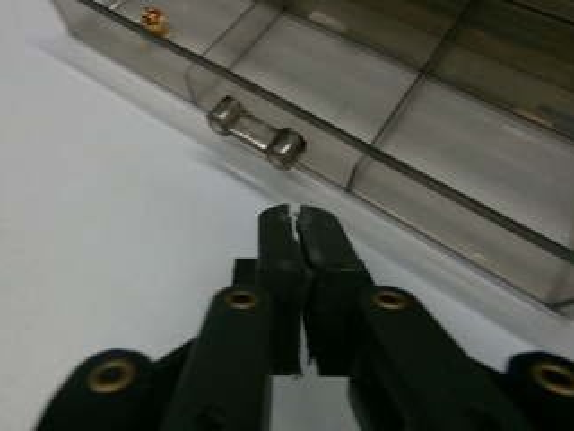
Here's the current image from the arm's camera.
Estimate the distance that separates point (307, 76) and the brass screw at pixel (153, 18). Answer in cm. Roughly is fine. Answer in JSON. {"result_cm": 7}
If I'm looking through this camera, how far away is point (230, 96) in cm? Roughly is fine. Answer in JSON. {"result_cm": 13}
Looking at this photo, is point (243, 133) farther from the camera than the brass screw at pixel (153, 18)? Answer in JSON. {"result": false}
I want to know how far point (458, 325) is from point (560, 196). Answer in cm. Roughly is fine. Answer in JSON. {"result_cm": 6}
How far is point (307, 76) from me, looking through this camera in cm? Roughly is fine. Answer in JSON. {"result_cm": 17}
Which sits further from the lens, point (61, 164) or point (458, 325)? Answer in JSON. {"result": "point (61, 164)"}
Distance of point (560, 196) from camera < 12 centimetres? Answer in JSON. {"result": false}
How much is the distance from point (61, 164) to point (243, 133) in cm? Roughly is fine. Answer in JSON. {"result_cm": 7}
